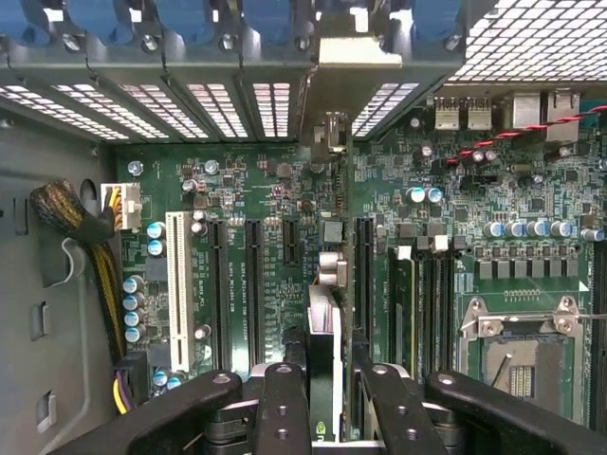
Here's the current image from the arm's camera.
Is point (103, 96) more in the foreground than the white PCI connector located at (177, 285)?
Yes
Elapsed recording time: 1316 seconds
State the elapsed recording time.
1316 seconds
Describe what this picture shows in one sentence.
A black gripper holds an upright card over a green circuit board inside an open metal computer case.
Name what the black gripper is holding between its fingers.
an upright card
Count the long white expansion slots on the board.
one
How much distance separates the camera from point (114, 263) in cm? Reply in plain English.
I'd say 19.3 centimeters.
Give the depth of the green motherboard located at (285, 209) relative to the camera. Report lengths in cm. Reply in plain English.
I'd estimate 21.0 centimeters.
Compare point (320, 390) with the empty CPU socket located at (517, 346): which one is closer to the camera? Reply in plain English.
Point (320, 390) is closer.
